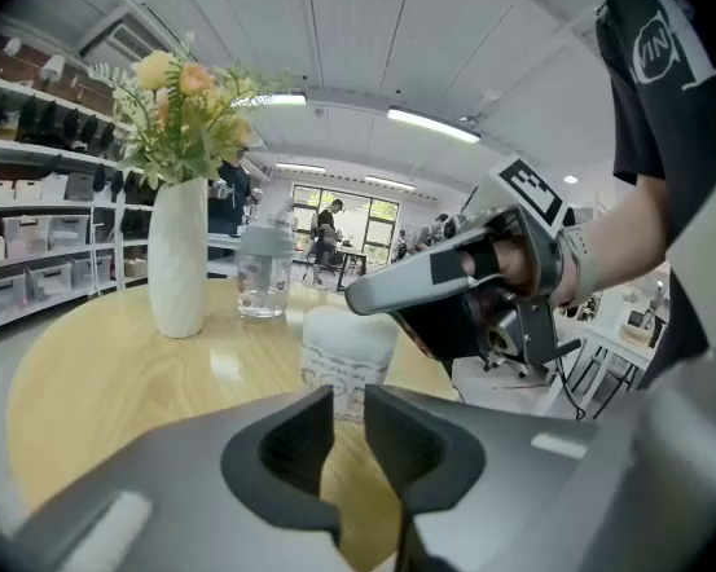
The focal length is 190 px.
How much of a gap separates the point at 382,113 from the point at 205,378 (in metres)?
3.108

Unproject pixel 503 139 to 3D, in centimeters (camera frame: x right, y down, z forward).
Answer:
(221.1, -223.4, 217.9)

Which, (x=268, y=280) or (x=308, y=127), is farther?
(x=308, y=127)

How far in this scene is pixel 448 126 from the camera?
6.149 ft

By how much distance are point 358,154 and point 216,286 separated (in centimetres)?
460.9

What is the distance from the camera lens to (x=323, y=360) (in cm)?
13.4

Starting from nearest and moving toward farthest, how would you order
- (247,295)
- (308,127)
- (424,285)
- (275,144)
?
1. (424,285)
2. (247,295)
3. (308,127)
4. (275,144)

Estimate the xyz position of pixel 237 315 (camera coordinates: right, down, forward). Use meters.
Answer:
(-0.196, 0.047, 0.283)

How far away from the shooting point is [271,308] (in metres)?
0.311

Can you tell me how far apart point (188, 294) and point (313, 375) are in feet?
0.616

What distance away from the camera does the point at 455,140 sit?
2600 millimetres

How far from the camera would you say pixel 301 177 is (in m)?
5.089

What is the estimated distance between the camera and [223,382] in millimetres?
149

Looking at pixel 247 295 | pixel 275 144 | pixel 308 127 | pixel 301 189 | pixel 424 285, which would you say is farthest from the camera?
pixel 301 189

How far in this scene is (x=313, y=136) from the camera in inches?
129.84

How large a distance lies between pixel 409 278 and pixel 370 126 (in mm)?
3759

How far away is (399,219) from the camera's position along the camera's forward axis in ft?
18.313

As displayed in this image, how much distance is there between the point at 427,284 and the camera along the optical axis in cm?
10.9

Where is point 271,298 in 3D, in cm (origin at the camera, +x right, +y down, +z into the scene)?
(-14.6, 2.0, 31.1)

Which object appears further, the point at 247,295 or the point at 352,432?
the point at 247,295

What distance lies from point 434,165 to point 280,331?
4.698 m

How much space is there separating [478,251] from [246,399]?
21.5 centimetres

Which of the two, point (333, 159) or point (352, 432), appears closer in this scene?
point (352, 432)
